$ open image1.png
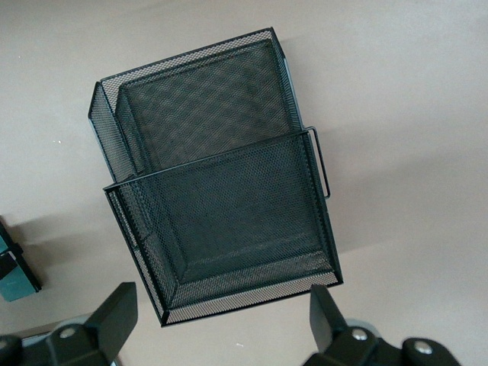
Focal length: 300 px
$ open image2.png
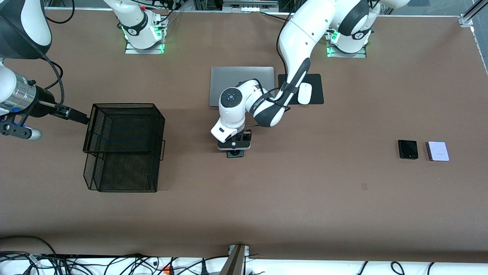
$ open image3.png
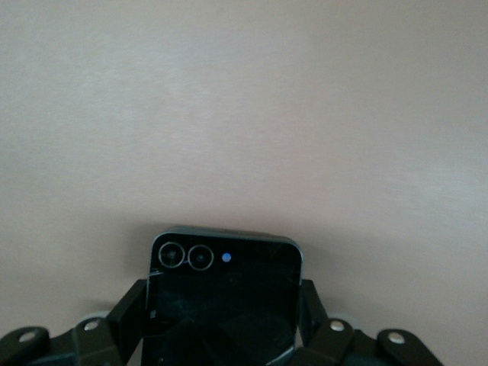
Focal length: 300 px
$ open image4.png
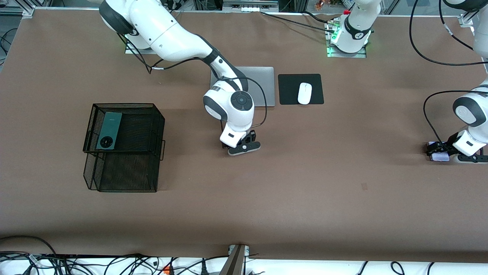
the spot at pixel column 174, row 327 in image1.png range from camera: 565 mm
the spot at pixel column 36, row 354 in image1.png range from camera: 102 mm
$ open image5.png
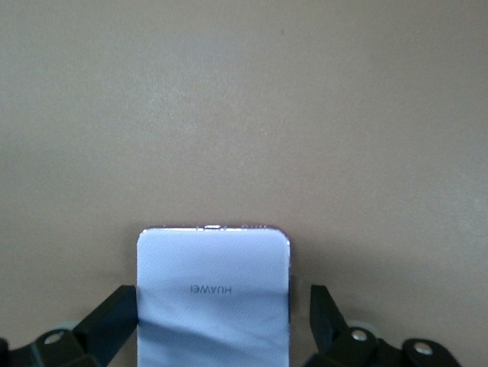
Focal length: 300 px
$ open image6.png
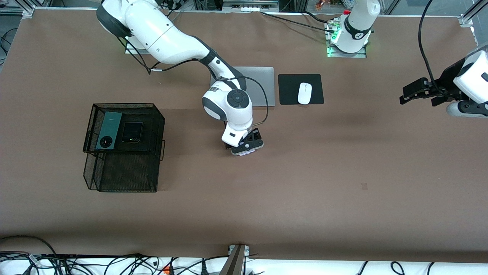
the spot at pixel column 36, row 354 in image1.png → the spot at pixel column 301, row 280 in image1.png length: 338 mm
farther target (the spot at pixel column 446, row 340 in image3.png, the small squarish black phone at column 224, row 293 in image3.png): the spot at pixel column 446, row 340 in image3.png
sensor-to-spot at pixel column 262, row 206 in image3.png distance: 164 mm
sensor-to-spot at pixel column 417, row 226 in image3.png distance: 175 mm
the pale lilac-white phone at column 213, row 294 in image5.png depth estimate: 143 mm
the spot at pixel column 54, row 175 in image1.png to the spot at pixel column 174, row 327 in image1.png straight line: 353 mm
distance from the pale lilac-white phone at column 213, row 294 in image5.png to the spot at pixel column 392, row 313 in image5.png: 98 mm
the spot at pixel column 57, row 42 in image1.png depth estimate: 452 mm
